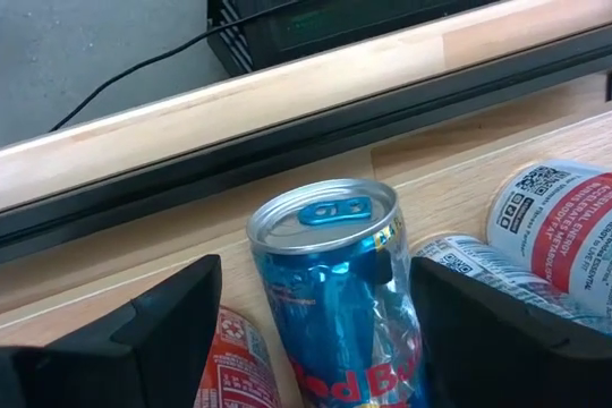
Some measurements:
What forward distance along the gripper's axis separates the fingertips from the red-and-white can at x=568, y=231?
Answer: 22 millimeters.
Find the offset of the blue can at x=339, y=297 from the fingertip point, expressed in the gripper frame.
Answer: Travel 6 millimeters right, 5 millimeters down and 6 millimeters back.
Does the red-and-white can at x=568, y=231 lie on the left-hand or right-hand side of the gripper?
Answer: Confirmed: right.
